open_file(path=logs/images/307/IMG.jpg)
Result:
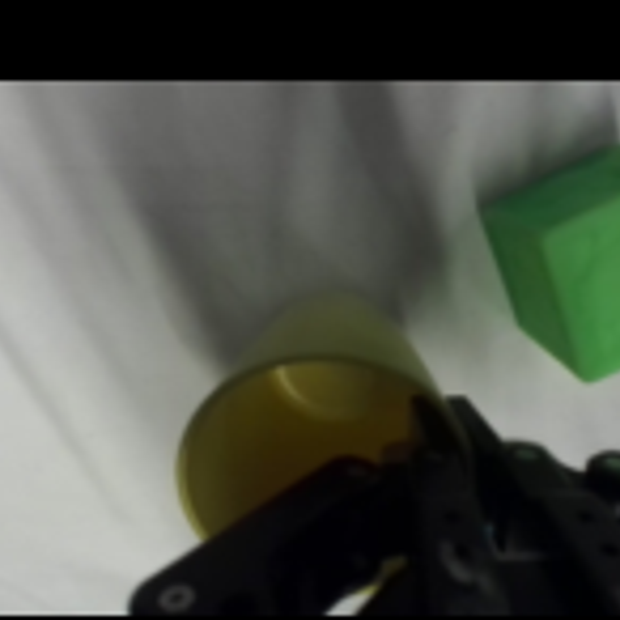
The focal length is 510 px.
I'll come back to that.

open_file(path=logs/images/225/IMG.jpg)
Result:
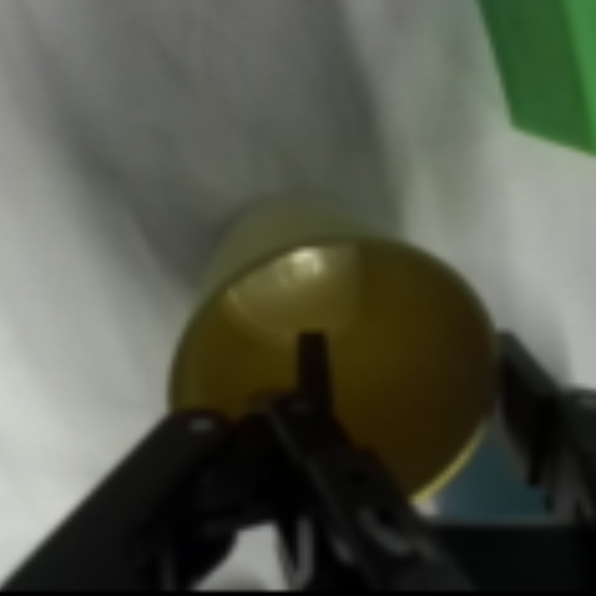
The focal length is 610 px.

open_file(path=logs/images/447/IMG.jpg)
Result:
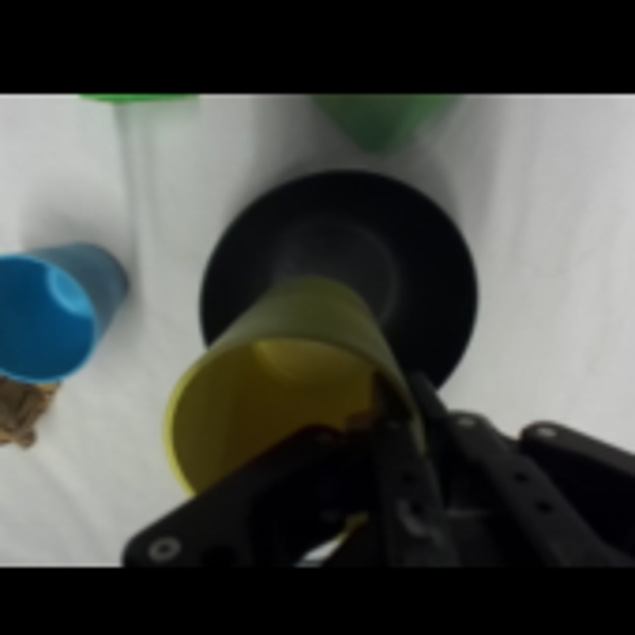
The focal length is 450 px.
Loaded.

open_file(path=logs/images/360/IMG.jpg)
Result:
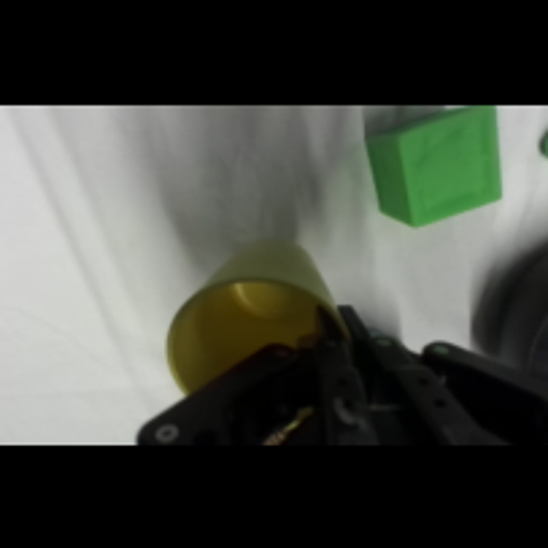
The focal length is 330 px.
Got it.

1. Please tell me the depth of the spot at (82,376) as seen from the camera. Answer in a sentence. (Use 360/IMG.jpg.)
Its depth is about 0.265 meters.
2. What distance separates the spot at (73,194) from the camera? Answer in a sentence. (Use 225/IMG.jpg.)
The camera is 0.197 meters from the spot at (73,194).
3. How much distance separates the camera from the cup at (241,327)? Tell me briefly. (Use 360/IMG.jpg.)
0.194 meters, roughly.
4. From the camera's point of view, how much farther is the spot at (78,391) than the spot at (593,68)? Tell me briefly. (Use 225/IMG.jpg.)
0.075 meters, approximately.
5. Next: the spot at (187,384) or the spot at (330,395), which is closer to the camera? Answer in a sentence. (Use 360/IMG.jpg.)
The spot at (330,395) is nearer the lens.
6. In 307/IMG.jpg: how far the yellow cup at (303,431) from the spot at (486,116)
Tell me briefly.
Around 0.132 meters.
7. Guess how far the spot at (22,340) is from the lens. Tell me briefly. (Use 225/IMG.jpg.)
Close to 0.214 meters.
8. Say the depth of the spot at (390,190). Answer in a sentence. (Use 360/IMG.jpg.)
It's about 0.208 meters away.
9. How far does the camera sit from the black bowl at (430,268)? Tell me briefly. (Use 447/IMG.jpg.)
About 0.317 meters.
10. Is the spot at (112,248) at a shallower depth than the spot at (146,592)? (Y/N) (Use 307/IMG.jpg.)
N.
